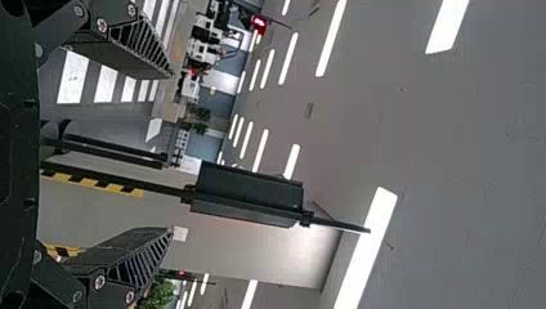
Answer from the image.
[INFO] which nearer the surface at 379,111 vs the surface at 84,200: the surface at 84,200
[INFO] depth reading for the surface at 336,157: 11 ft
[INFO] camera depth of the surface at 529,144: 5 ft
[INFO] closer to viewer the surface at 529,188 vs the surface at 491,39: the surface at 529,188
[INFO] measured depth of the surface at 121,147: 8 ft
